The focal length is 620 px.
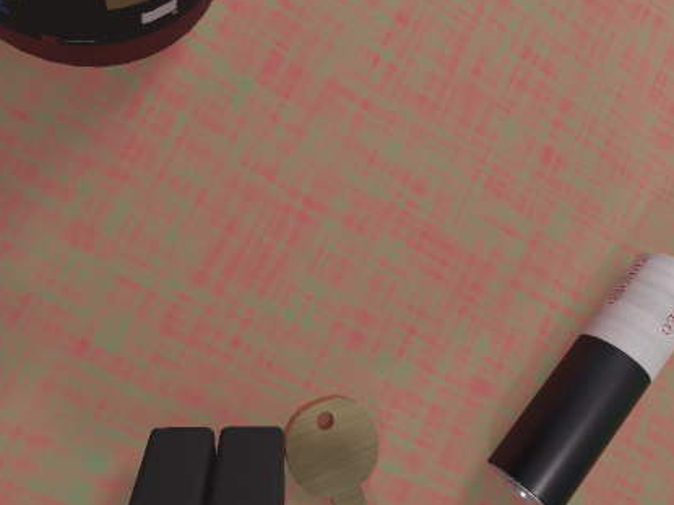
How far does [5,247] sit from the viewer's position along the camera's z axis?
0.402 feet

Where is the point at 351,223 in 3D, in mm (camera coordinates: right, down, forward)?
(3, -7, 144)

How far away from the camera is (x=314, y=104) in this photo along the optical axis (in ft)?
0.461

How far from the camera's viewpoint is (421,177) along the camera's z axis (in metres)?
0.148

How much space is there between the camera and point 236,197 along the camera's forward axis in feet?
0.445

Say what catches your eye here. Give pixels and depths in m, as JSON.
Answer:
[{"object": "battery", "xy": [600, 382], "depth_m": 0.144}, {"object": "key", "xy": [340, 478], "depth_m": 0.140}]

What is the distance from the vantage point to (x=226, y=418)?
0.446ft

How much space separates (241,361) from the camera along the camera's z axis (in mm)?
137

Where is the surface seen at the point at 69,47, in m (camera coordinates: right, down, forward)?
(-0.050, -0.038, 0.113)

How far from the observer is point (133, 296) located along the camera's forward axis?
0.130 metres

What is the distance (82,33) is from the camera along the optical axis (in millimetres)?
105
